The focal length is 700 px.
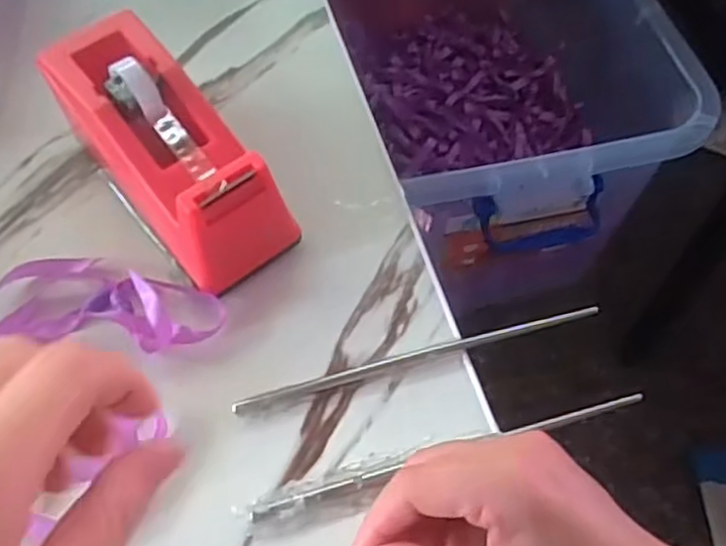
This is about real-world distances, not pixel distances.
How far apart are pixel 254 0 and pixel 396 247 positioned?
23.0 cm

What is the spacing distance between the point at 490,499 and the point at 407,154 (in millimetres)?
508

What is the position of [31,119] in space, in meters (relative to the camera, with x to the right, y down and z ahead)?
(-0.202, -0.094, 0.429)

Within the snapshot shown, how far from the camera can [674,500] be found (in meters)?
1.00

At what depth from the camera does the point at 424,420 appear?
328mm

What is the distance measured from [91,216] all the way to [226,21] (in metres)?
0.17

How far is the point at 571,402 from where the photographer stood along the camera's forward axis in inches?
41.89

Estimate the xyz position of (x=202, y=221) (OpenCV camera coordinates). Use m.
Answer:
(-0.073, -0.023, 0.319)

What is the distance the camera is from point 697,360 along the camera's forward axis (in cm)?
100.6

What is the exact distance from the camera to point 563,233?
57.7 centimetres

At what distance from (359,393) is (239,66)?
0.24m

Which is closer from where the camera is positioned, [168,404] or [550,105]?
[168,404]

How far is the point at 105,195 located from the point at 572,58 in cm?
67.7

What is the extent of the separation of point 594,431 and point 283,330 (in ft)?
2.63

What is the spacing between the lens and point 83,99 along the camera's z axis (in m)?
0.35

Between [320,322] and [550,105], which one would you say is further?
[550,105]

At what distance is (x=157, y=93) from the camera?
346mm

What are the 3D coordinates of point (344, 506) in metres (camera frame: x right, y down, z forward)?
(-0.008, 0.100, 0.305)

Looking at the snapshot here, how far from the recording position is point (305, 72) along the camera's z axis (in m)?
0.45

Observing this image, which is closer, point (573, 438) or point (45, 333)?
point (45, 333)

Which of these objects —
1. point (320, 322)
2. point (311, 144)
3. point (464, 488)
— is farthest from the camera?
point (311, 144)

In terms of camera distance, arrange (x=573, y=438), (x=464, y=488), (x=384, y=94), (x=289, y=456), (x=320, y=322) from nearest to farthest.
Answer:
(x=464, y=488) → (x=289, y=456) → (x=320, y=322) → (x=384, y=94) → (x=573, y=438)

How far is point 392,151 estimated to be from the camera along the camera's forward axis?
2.382 feet
